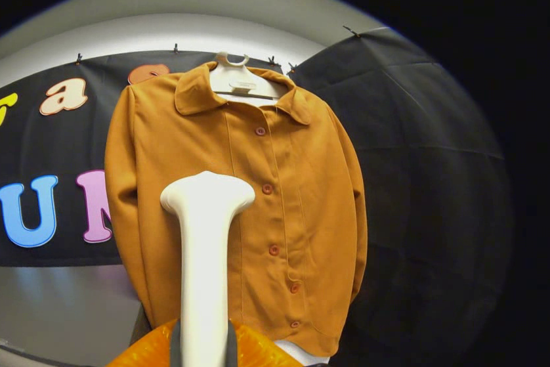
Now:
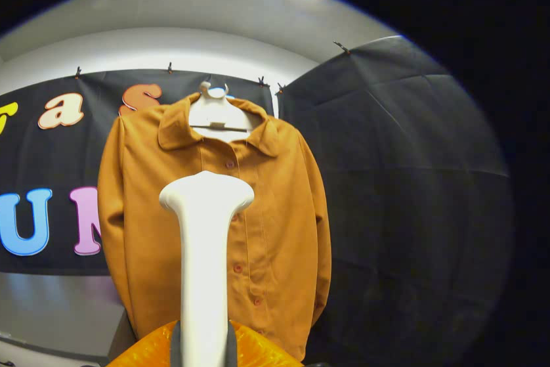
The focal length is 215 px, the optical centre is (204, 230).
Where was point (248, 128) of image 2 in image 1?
[274, 96]
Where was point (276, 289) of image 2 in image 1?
[314, 274]
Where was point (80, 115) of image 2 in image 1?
[84, 98]
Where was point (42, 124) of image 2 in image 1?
[44, 110]
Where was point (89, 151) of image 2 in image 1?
[95, 134]
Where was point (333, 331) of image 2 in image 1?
[357, 318]
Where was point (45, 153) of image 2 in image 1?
[48, 140]
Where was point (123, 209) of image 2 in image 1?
[136, 184]
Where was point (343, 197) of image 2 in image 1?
[367, 177]
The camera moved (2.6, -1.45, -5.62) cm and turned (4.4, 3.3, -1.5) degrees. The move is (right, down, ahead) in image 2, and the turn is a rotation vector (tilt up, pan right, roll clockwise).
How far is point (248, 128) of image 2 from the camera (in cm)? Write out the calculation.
In image 1: (274, 96)
Lens distortion: too large to triangulate
Depth by eye ≈ 38.3 cm
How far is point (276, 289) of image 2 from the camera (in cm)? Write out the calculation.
In image 1: (314, 274)
Lens distortion: too large to triangulate
Depth by eye ≈ 37.0 cm
